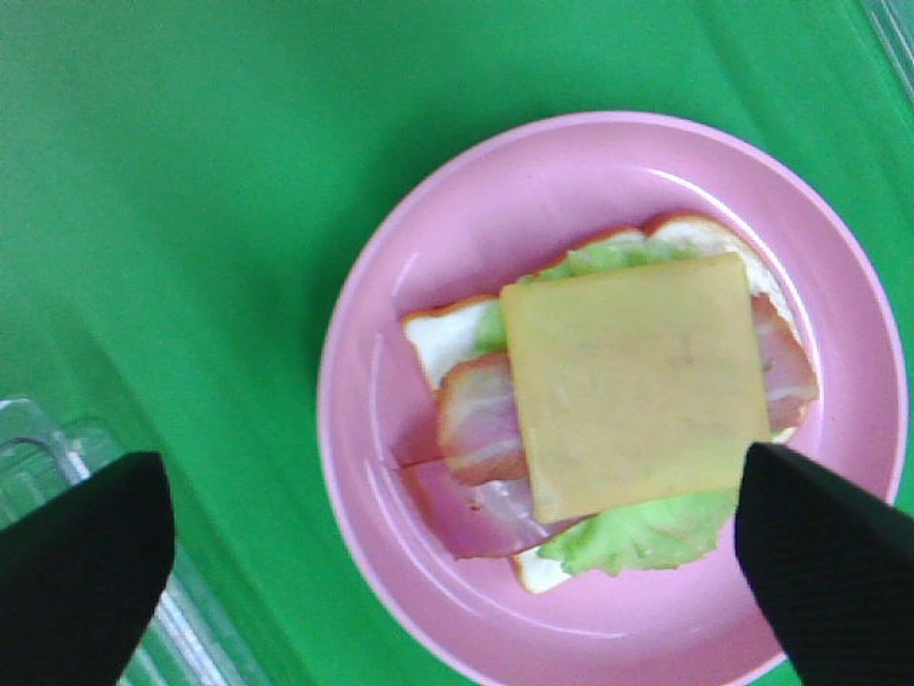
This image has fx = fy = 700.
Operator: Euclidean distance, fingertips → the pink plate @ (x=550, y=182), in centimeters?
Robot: That's about 16 centimeters.
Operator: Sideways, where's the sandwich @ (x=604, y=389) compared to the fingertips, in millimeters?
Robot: Just about 54 millimeters right.
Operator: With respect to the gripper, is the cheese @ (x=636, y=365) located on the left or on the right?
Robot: Right, no doubt.
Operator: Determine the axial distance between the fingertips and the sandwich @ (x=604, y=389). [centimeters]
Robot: Still 12 centimeters.
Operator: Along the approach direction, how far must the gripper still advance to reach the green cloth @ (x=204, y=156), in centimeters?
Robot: Approximately 16 centimeters.
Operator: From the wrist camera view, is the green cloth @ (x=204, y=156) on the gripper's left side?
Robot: yes
